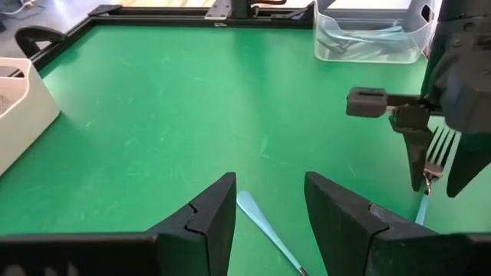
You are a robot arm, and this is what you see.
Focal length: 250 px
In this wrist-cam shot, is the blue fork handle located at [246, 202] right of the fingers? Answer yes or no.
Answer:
no
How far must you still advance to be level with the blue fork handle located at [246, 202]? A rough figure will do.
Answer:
13 centimetres
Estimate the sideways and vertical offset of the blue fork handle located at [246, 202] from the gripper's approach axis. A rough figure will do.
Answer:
1 centimetre left, 10 centimetres down
